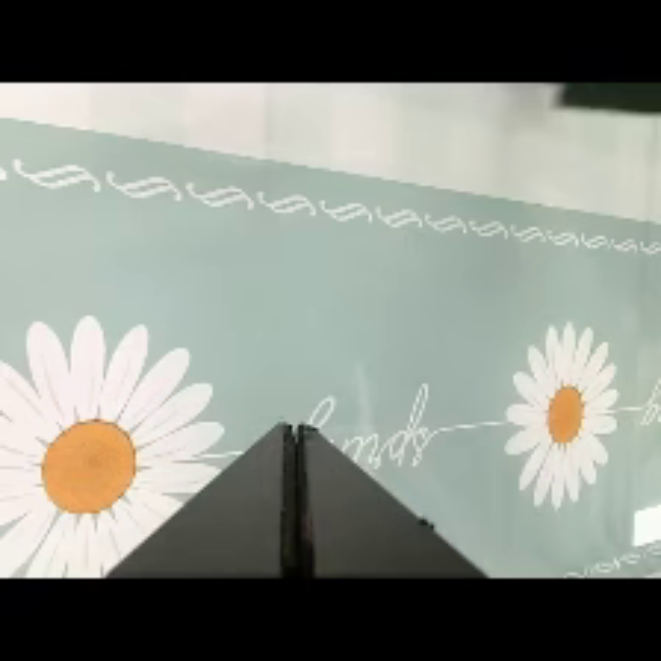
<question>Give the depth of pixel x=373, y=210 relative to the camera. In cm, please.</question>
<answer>roughly 35.5 centimetres</answer>
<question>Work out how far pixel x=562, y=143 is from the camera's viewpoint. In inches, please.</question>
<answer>roughly 17.1 inches</answer>
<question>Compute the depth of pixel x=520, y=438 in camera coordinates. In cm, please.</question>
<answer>roughly 43.2 centimetres</answer>
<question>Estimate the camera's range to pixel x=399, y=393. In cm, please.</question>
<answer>roughly 37.4 centimetres</answer>
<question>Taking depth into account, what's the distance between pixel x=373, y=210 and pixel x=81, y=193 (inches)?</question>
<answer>roughly 5.7 inches</answer>
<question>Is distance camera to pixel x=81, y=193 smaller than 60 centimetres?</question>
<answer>yes</answer>
